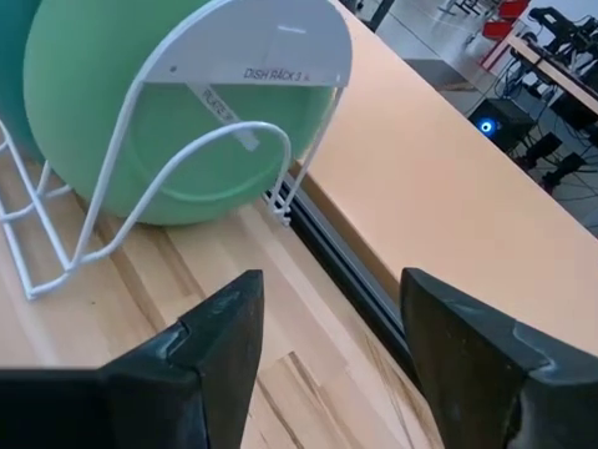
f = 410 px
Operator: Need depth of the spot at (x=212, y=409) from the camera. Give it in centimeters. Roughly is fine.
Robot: 6 cm
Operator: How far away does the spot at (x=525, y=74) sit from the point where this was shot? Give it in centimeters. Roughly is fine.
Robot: 257 cm
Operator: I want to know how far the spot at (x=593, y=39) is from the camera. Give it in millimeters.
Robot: 2405 mm
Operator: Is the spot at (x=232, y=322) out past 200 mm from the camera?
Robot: No
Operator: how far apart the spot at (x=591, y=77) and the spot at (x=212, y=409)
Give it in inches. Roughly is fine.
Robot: 114 in
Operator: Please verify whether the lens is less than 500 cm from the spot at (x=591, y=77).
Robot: Yes
